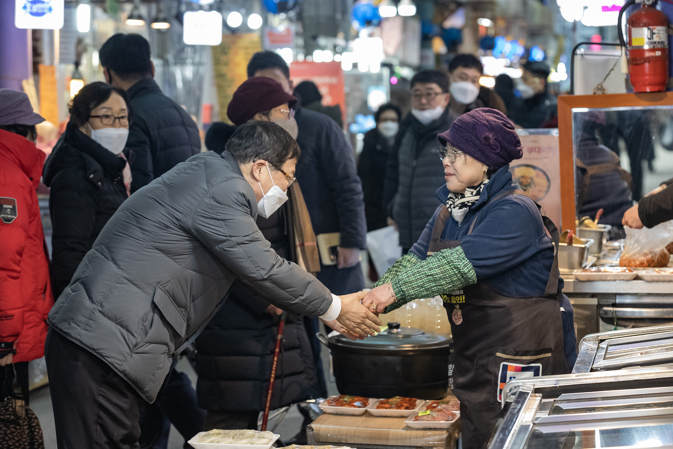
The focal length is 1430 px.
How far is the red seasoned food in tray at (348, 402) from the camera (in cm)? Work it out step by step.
Edges: (327, 400), (369, 403)
Real size ≈ 19.2 cm
Size in the image = √((369 - 327)² + (403 - 400)²) = 42 px
Depth = focal length · real size / size in the image = 1430 · 19.2 / 42 = 653.7 cm
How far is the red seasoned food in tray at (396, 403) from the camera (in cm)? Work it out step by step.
Edges: (378, 402), (416, 403)
Real size ≈ 17.0 cm
Size in the image = √((416 - 378)² + (403 - 402)²) = 38 px
Depth = focal length · real size / size in the image = 1430 · 17.0 / 38 = 639.7 cm
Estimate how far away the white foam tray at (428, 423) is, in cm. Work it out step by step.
Edges: (404, 421), (459, 418)
Real size ≈ 22.9 cm
Size in the image = √((459 - 404)² + (421 - 418)²) = 55 px
Depth = focal length · real size / size in the image = 1430 · 22.9 / 55 = 595.4 cm
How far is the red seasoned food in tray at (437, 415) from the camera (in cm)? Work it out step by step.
Edges: (415, 415), (456, 415)
Real size ≈ 17.6 cm
Size in the image = 456 - 415 = 41 px
Depth = focal length · real size / size in the image = 1430 · 17.6 / 41 = 613.9 cm
